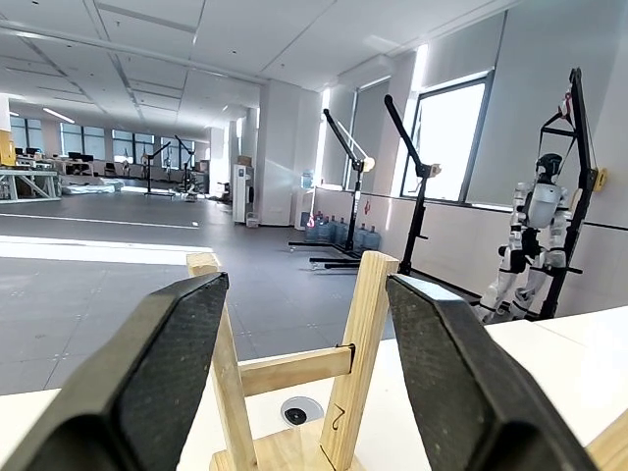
Operator: How far does the camera sit from the surface at (507, 329)? Answer in centimetres.
Robot: 68.9 cm
Operator: camera to the surface at (297, 442) longer than camera to the surface at (426, 334)? Write 1 for yes and 0 for no.
Robot: 1
Operator: how far the surface at (286, 456) from the surface at (426, 334)
Answer in centimetres.
Robot: 21.3 cm
Operator: Which one is more in the foreground, the surface at (222, 291) or the surface at (232, 446)?
Robot: The surface at (222, 291)
Operator: Compute the depth of the surface at (326, 372) in camera coordinates. Answer in centimetres.
Robot: 21.4 cm
Operator: What's the depth of the surface at (286, 456) in this frame? Answer in centimetres.
Robot: 22.8 cm
Operator: Between the surface at (297, 442) and the surface at (326, 372), what's the distance? Answer in centimetres.
Robot: 7.7 cm
Operator: how far the surface at (222, 291) from the surface at (507, 329)
Answer in centimetres.
Robot: 77.3 cm
